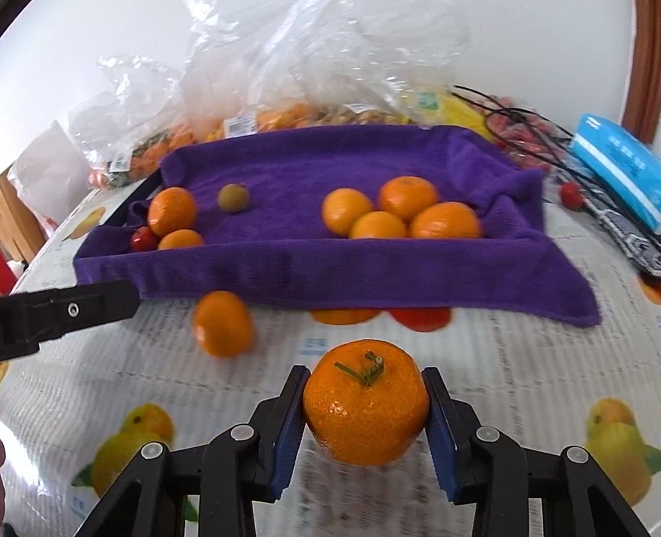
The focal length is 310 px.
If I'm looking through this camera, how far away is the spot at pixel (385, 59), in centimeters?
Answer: 25.7
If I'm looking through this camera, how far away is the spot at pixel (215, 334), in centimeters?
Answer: 14.4
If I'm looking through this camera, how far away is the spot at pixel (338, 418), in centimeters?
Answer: 8.2
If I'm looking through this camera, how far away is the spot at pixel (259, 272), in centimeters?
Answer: 16.4
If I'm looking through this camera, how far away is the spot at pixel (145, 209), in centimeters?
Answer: 26.5
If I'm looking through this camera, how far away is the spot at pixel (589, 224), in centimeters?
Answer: 21.1
